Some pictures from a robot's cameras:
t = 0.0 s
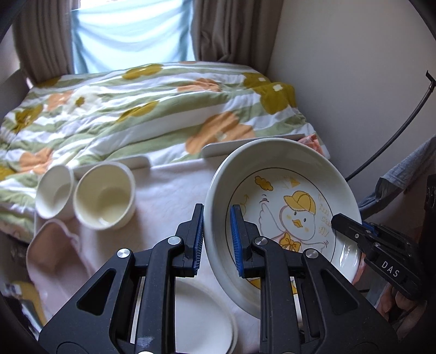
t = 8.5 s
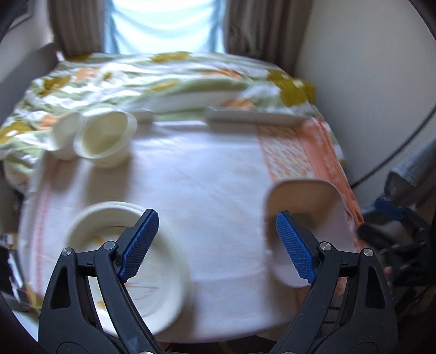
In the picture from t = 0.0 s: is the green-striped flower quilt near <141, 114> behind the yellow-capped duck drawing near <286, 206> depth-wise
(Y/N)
Y
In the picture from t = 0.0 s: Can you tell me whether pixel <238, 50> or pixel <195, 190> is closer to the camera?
pixel <195, 190>
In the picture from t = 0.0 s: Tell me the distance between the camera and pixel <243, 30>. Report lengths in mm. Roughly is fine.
929 mm
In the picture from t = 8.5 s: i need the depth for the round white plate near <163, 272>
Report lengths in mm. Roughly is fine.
171 mm
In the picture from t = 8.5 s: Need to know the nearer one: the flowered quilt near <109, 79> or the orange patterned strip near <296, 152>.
the orange patterned strip
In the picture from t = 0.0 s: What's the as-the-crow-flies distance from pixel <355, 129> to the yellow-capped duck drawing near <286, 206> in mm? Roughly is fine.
792 mm
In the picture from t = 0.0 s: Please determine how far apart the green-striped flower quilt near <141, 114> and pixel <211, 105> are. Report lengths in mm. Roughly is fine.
287 mm
